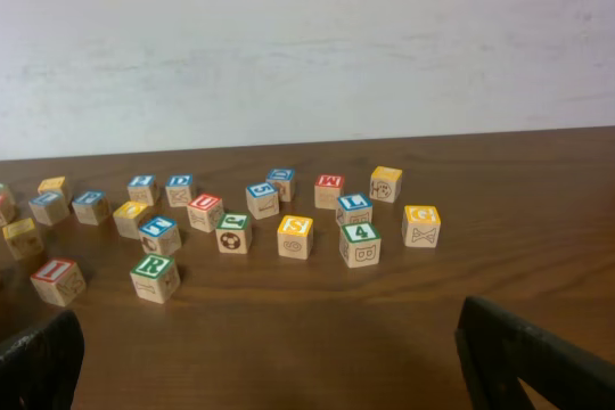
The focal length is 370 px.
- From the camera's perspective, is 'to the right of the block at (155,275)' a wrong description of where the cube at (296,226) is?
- no
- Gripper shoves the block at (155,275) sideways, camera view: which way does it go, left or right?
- left
